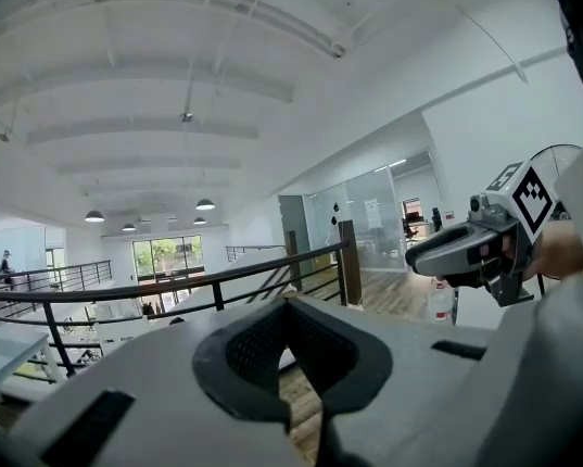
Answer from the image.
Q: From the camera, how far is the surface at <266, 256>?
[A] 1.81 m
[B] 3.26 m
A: [B]
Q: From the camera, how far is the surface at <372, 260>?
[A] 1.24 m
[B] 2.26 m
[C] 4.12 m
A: [C]
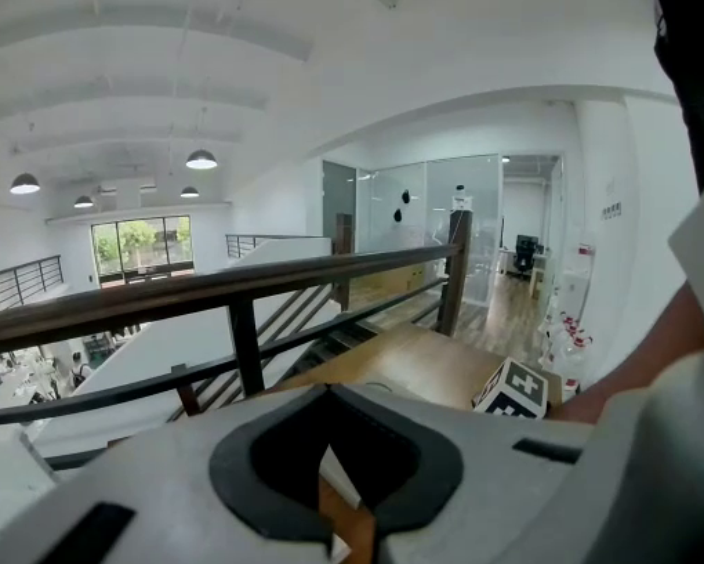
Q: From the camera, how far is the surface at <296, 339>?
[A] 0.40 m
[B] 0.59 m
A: [B]
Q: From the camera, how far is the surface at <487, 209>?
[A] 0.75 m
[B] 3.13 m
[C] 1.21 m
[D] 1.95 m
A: [B]
